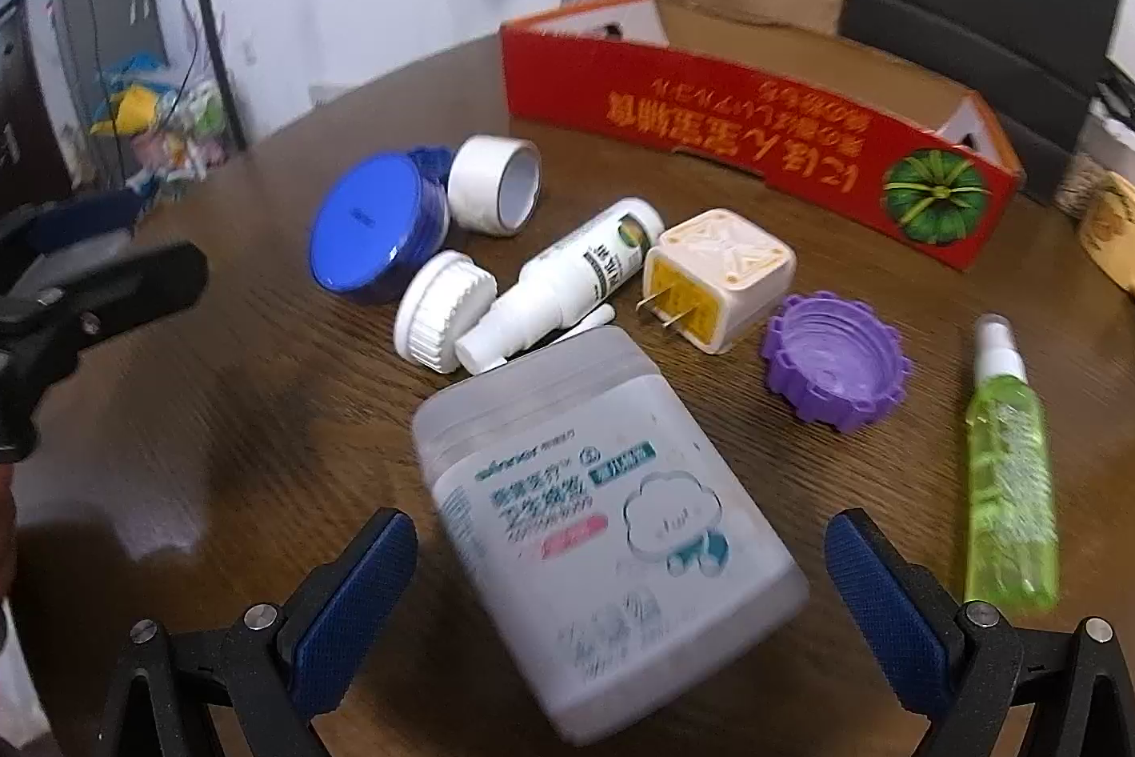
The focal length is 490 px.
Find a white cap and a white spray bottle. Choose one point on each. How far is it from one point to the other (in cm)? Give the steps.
White cap: pixel (442, 320), depth ≈ 14.2 cm
White spray bottle: pixel (574, 276), depth ≈ 16.5 cm
Offset across the image ≈ 4.2 cm
Depth offset = 16.5 − 14.2 = 2.3 cm
Distance = √(offset across the image² + depth offset²) = √(4.2² + 2.3²) = 4.8 cm
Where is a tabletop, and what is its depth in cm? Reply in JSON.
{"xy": [230, 400], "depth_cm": 15.3}
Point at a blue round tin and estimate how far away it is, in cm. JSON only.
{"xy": [374, 232], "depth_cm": 17.1}
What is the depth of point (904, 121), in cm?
19.1
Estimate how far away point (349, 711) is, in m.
0.093
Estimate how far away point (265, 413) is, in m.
0.151
